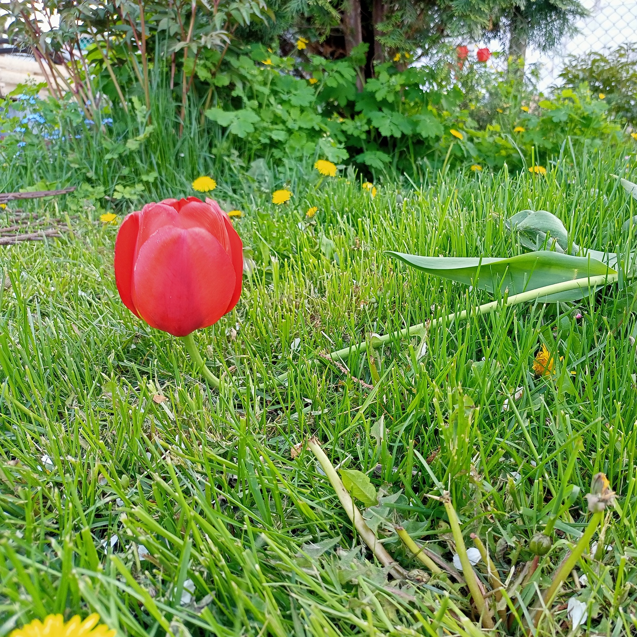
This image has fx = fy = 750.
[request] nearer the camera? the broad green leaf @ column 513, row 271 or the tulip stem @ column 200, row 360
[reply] tulip stem
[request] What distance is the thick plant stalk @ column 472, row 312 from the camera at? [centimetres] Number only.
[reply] 43
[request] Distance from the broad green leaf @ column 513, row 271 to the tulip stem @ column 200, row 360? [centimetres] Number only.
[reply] 18
